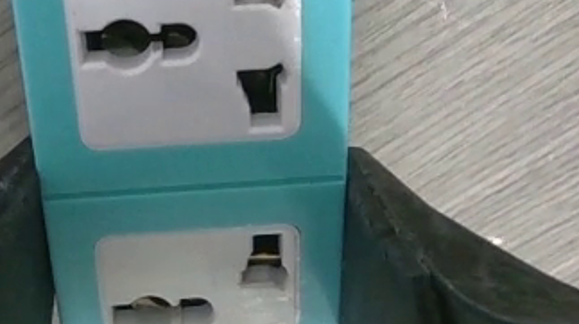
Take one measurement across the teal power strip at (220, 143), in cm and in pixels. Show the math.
True span ≈ 4.8 cm
Edges: (33, 143), (346, 143)
Apparent span = 346 - 33 = 313 px
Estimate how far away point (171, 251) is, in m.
0.125
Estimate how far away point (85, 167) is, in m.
0.119
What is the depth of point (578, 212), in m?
0.166
